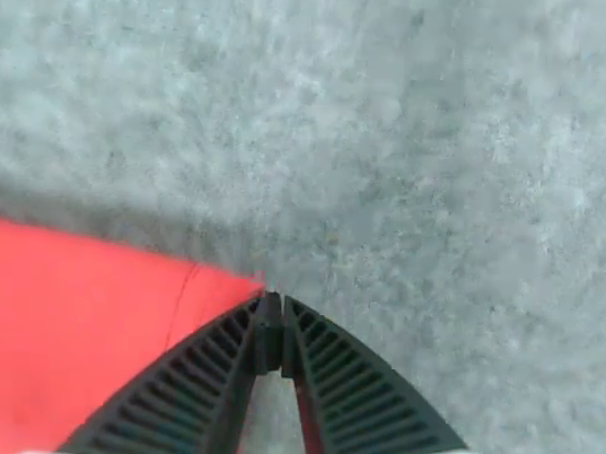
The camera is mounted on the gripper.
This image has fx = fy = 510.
1. So how far away from us is the point at x=113, y=143 in this picture? Measure in mm. Leave out the unit.
157
2. The point at x=458, y=58 and the point at x=116, y=114: distance? Measure in mm. Leave out the unit.
120
3. What distance is there between the point at x=526, y=60 and the point at x=113, y=143? Measure in mm. Leave out the unit.
150
4. How far into the scene is the point at x=526, y=60, counting from the camera? Measure in mm. Leave out the unit.
190
5. Compute the depth of the point at x=176, y=160 in camera coordinates. Measure in mm. Leave out the unit.
161
